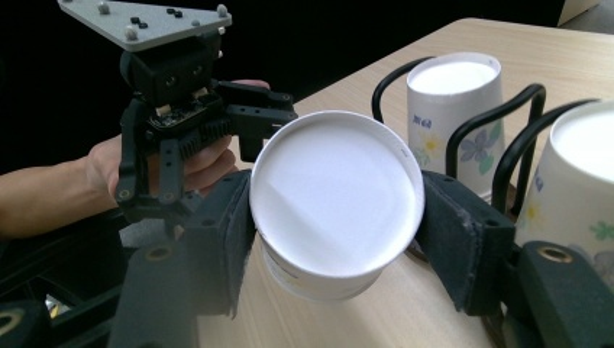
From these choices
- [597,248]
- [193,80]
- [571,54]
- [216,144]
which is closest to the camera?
[597,248]

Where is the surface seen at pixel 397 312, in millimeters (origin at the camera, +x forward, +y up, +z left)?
(231, -102, -67)

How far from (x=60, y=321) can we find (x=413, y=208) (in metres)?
0.086

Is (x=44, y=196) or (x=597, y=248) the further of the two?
(x=44, y=196)

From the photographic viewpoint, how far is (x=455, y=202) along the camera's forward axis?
0.262 ft

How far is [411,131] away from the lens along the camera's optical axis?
215mm

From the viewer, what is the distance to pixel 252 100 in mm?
221

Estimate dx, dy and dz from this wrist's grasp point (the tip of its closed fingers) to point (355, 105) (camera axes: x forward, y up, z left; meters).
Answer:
(0.359, 0.109, -0.065)

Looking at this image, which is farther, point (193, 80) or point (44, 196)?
point (44, 196)

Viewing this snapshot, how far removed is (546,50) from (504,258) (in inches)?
18.94

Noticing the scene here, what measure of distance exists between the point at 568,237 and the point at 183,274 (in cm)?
14.3

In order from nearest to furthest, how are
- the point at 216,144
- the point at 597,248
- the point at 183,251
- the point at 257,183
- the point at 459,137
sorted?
the point at 183,251, the point at 257,183, the point at 597,248, the point at 459,137, the point at 216,144

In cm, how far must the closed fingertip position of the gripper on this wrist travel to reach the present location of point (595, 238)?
9.9

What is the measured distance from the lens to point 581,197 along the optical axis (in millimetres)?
113

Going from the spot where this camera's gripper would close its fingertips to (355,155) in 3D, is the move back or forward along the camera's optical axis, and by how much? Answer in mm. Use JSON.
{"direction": "back", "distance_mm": 19}

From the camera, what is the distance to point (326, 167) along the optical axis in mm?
92

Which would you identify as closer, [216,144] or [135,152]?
[135,152]

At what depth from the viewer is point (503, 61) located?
43.2 centimetres

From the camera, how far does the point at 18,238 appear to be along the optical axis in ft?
1.250

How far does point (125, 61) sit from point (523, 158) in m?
0.259

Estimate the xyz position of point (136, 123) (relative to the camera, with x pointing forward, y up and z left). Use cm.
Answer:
(19.1, 3.0, 10.3)

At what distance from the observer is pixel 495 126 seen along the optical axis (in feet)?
0.627

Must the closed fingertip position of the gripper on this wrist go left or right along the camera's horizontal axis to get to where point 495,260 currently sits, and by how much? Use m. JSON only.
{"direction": "right", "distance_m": 0.034}

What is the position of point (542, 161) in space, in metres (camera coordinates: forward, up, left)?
(0.132, 0.005, -0.099)

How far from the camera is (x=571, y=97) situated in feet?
1.111

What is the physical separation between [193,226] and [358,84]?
1.600 feet

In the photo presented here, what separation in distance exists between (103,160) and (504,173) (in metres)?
0.275
